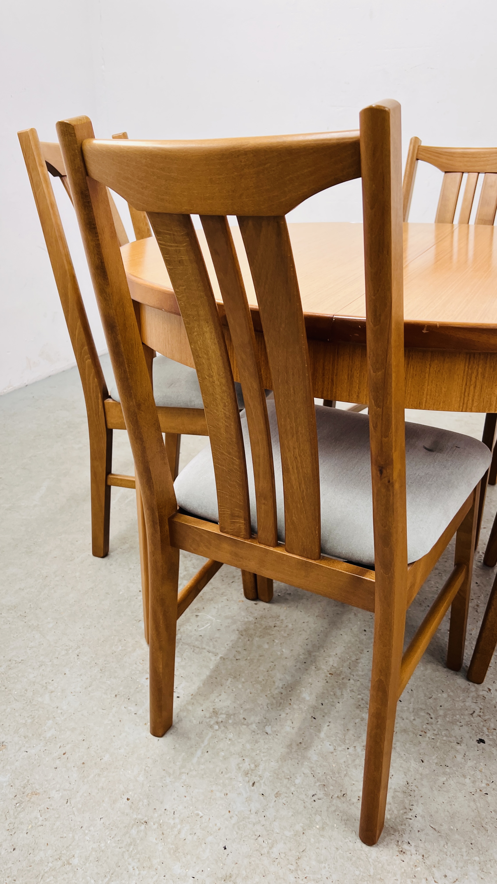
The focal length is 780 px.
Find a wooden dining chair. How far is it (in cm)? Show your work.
Position in the image: (280, 446)
Edges: (195, 143), (376, 838)
Size in pixels = √((376 − 195)² + (838 − 143)²) = 718 px
Physical size ≈ 103.7 cm
Depth = focal length × physical size / size in pixels = 780 × 103.7 / 718 = 112.7 cm
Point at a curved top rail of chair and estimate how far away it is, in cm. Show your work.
Position in the image: (223, 171)
Edges: (90, 176), (358, 168)
Size in pixels = √((358 − 90)² + (176 − 168)²) = 268 px
Physical size ≈ 31.6 cm
Depth = focal length × physical size / size in pixels = 780 × 31.6 / 268 = 92.0 cm
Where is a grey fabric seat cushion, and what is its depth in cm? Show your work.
Position in the image: (352, 483)
Edges: (174, 485), (482, 475)
Size in pixels = √((482 − 174)² + (485 − 475)²) = 308 px
Physical size ≈ 51.8 cm
Depth = focal length × physical size / size in pixels = 780 × 51.8 / 308 = 131.2 cm
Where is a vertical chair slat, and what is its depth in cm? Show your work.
Position in the image: (288, 378)
Edges: (267, 219), (312, 556)
Size in pixels = √((312 − 267)² + (556 − 219)²) = 340 px
Physical size ≈ 44.7 cm
Depth = focal length × physical size / size in pixels = 780 × 44.7 / 340 = 102.5 cm
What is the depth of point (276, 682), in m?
1.63
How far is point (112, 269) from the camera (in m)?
1.13
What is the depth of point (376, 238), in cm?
88.8
